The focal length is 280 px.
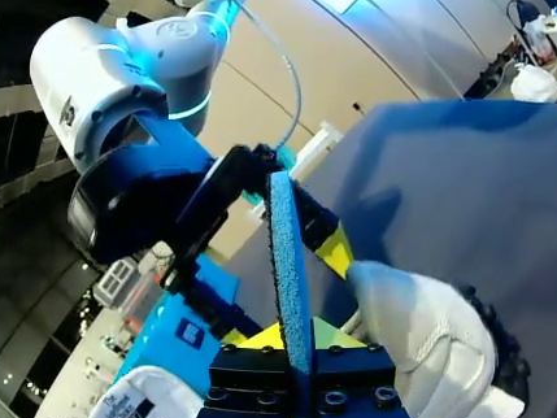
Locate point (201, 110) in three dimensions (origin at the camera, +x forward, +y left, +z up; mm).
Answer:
(323, 98, 123)

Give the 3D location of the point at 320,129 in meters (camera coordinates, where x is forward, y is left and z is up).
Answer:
(1.971, -0.303, 0.596)

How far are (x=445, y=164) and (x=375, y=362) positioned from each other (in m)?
0.31

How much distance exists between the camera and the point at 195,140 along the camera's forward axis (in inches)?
7.66

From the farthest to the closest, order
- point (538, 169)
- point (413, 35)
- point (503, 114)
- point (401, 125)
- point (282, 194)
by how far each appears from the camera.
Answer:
point (413, 35) → point (401, 125) → point (503, 114) → point (538, 169) → point (282, 194)

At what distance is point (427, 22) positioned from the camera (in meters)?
1.49

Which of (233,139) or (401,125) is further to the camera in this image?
(233,139)

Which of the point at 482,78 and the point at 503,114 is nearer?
the point at 503,114

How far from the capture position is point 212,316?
0.623ft

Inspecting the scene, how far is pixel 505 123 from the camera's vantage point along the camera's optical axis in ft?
0.76

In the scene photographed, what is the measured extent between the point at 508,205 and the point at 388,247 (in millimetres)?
147

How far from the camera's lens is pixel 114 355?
21.243 feet

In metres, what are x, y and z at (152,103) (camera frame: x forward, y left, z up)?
(0.187, 0.100, 0.082)

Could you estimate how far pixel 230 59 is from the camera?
186.3cm

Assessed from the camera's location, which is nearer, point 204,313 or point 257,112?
point 204,313

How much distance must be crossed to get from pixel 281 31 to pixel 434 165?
1.81 meters

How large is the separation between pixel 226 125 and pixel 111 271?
85.90 inches

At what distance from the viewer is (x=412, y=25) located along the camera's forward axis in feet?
4.95

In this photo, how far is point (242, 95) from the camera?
1997 millimetres

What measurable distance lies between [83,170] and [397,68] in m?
2.06

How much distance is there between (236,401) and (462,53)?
2.46 meters

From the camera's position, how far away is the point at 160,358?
1.243ft

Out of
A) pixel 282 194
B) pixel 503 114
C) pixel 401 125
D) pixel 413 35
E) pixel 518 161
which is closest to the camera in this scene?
pixel 282 194
